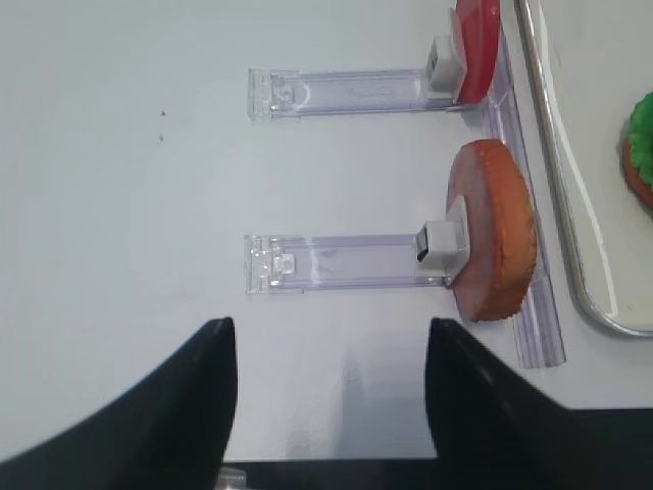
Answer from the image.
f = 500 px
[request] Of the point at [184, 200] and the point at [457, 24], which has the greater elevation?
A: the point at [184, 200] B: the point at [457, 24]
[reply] B
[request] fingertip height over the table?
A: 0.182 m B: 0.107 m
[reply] A
